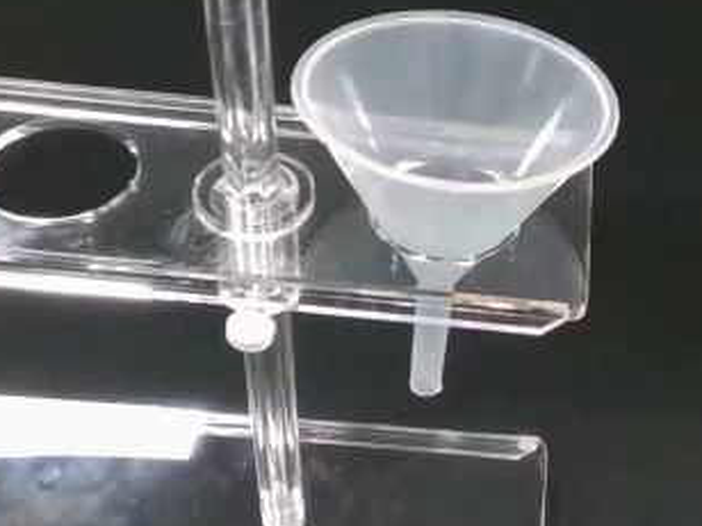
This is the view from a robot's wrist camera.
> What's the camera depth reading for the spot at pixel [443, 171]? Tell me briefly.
Somewhere near 40.7 cm.
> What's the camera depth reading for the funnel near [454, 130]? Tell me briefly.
Somewhere near 40.6 cm.
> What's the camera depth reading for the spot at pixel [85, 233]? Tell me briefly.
Somewhere near 39.6 cm.
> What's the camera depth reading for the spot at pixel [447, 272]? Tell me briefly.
Somewhere near 38.8 cm.
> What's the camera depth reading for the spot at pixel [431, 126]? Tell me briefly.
Somewhere near 40.7 cm.
